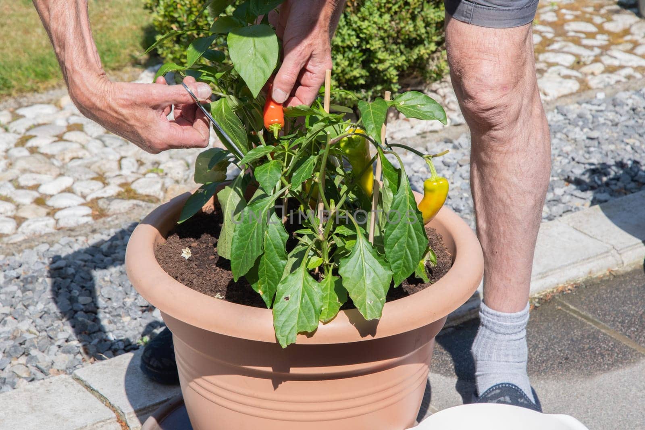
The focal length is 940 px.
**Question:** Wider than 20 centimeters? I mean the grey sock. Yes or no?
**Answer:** no

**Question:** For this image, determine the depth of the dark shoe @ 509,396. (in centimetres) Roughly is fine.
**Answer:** 133 centimeters

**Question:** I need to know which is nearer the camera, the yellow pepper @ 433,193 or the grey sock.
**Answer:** the yellow pepper

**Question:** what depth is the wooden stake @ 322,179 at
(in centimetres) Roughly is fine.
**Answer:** 109 centimeters

